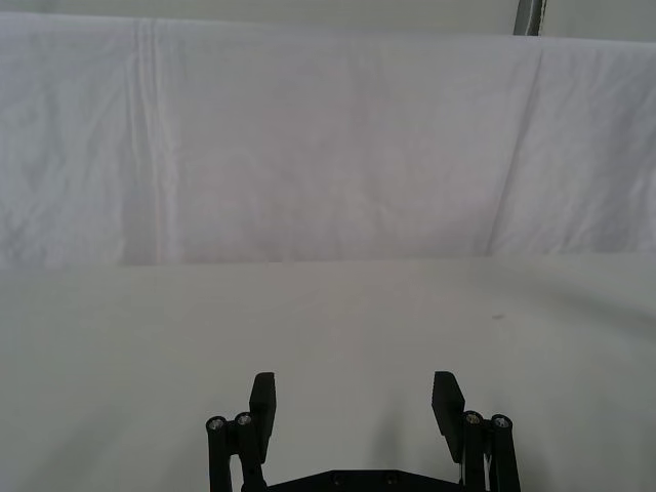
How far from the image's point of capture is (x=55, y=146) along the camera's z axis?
20.53 inches

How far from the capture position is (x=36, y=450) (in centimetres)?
30.1

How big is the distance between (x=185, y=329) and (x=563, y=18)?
2.344 ft

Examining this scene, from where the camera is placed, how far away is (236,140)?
0.543 metres

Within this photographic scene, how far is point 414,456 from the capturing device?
0.300 m

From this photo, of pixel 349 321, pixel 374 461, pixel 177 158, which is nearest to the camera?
pixel 374 461

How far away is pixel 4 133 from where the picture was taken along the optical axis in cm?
50.7

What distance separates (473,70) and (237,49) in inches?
12.03

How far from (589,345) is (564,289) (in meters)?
0.126

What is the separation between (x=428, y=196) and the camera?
0.614 meters

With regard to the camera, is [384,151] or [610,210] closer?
[384,151]

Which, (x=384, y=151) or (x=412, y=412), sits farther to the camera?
(x=384, y=151)

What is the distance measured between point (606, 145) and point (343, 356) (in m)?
0.527

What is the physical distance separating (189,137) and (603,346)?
1.776 ft

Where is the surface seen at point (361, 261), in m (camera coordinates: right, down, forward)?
(0.043, 0.023, 0.588)

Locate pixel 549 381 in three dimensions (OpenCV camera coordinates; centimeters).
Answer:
(20.0, 12.4, 36.9)

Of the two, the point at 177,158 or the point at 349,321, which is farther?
the point at 177,158

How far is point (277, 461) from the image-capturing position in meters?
0.295

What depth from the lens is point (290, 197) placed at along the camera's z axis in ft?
1.935

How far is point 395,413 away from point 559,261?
0.410 metres

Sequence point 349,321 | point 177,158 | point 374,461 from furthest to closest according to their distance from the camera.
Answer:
1. point 177,158
2. point 349,321
3. point 374,461

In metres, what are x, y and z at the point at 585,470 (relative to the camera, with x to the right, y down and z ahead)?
(0.182, 0.162, 0.289)

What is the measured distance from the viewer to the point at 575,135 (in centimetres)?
59.8
